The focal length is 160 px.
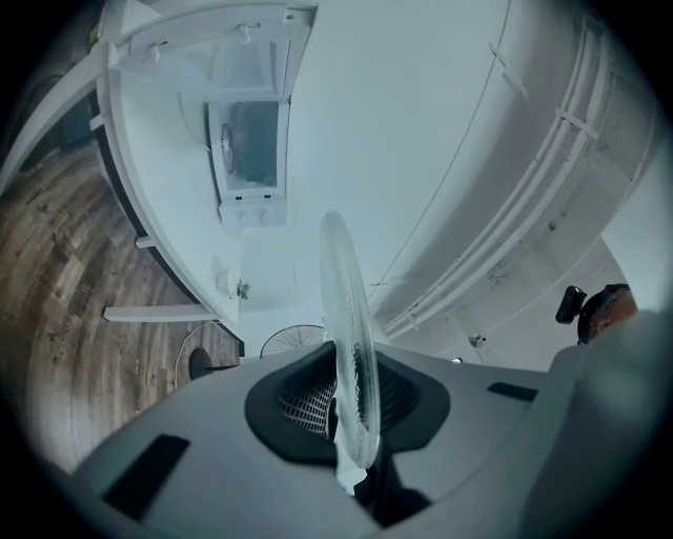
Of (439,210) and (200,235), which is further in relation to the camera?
(439,210)

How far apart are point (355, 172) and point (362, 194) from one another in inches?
6.38

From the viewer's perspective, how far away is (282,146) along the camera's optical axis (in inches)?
16.82

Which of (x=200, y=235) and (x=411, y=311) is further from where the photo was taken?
(x=411, y=311)

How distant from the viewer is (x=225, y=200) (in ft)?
1.585

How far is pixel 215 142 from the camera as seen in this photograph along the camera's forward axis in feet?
1.124

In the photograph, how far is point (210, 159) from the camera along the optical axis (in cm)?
38.6

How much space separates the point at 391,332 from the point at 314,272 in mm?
2273

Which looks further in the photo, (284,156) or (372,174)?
(372,174)

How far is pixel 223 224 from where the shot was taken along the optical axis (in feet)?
1.704

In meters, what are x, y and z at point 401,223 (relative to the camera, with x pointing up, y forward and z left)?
(0.381, 1.297, -0.546)

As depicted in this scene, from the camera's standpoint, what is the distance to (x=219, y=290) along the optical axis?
0.452 m

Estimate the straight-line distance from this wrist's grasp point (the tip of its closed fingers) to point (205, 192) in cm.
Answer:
58.0

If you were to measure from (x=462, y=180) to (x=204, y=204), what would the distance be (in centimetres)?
170.6

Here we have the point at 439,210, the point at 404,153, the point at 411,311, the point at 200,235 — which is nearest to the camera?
the point at 200,235

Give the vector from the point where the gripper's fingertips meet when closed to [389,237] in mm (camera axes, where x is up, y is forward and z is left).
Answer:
(331, 1292, -464)

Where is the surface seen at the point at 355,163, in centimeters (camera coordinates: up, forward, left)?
(60.2, 82.0, -10.3)

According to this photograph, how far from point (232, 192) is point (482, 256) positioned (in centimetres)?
202.9

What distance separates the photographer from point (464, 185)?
1.102m

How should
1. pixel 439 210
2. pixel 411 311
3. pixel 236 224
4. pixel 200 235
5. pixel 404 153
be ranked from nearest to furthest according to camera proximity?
pixel 200 235 < pixel 236 224 < pixel 404 153 < pixel 439 210 < pixel 411 311

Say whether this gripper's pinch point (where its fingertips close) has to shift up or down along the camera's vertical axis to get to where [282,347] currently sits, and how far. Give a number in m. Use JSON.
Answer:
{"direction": "down", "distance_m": 0.744}

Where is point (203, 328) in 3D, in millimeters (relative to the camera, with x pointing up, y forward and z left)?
(-663, 1351, 1453)

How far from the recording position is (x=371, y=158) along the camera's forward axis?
2.671ft

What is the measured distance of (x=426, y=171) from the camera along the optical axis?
37.05 inches

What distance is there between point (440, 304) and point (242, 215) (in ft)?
7.327

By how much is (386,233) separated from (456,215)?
84.7 centimetres

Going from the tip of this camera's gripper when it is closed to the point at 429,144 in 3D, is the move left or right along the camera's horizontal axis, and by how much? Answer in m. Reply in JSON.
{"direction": "right", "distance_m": 0.581}
